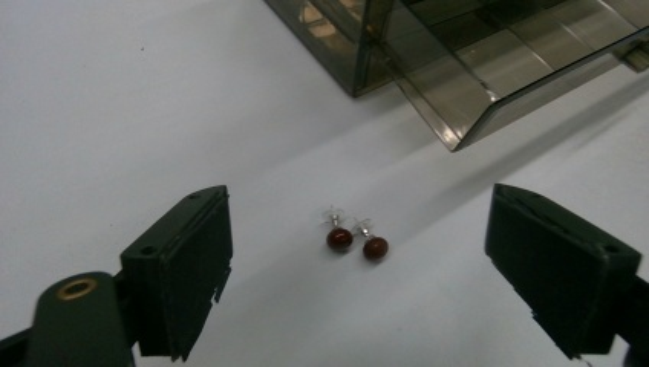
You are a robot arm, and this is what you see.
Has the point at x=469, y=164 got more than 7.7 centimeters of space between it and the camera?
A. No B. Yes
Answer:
B
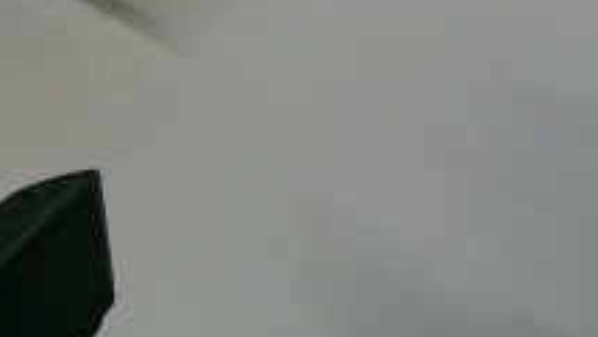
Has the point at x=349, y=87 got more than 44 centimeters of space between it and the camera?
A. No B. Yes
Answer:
A
